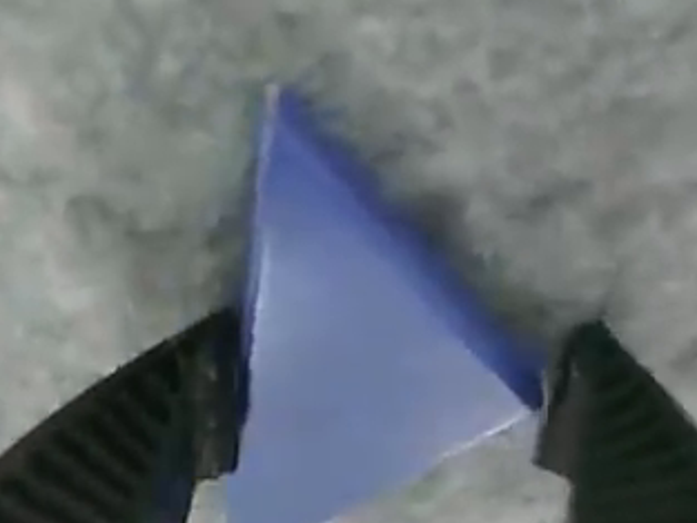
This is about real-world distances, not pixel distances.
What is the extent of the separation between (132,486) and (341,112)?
0.042 meters

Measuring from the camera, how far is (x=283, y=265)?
0.350ft

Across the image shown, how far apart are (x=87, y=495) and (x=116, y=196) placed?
0.032m

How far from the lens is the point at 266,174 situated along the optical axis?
0.101m

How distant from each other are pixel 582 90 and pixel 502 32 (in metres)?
0.011

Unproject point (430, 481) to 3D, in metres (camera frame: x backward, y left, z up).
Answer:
(-0.135, -0.011, -0.029)

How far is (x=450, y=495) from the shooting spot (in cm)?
13.6

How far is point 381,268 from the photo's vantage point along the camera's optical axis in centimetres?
10.6

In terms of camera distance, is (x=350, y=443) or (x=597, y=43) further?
(x=350, y=443)

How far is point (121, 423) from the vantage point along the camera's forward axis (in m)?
0.104

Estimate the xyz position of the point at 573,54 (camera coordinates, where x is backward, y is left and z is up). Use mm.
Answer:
(-100, -22, 21)

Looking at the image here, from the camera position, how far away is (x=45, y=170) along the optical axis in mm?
107

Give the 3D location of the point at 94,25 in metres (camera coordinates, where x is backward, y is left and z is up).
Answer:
(-0.097, 0.025, 0.023)

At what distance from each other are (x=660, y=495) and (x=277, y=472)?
46 mm

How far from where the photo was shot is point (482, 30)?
0.098 m

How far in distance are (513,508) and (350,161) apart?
0.192ft

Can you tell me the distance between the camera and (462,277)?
0.115m

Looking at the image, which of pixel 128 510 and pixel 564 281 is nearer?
pixel 128 510

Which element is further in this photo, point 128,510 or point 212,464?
point 212,464

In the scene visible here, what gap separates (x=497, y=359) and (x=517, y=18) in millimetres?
39

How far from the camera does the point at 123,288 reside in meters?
0.116
